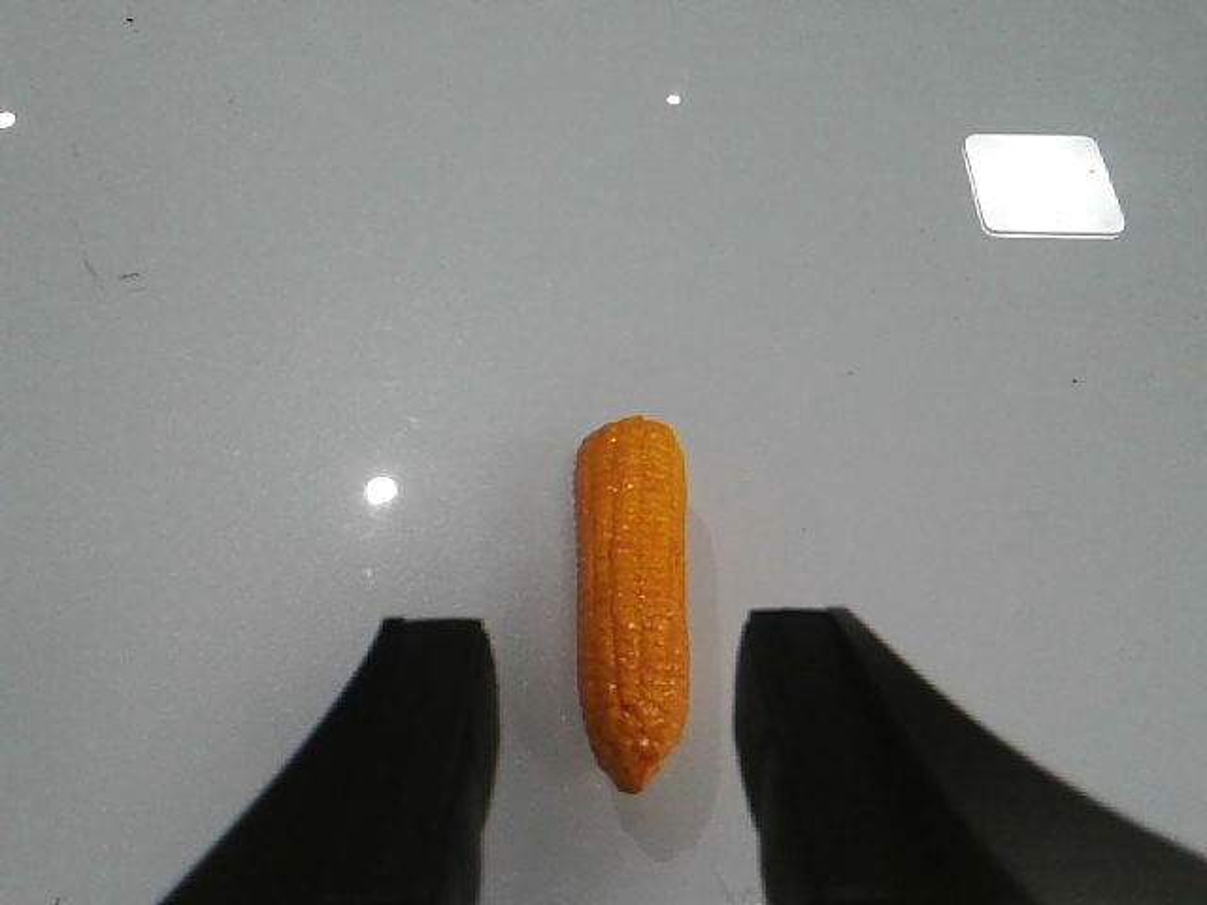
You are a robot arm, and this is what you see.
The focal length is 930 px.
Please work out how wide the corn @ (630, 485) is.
4 centimetres

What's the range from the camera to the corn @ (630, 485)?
34 centimetres

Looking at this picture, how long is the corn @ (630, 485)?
13 centimetres

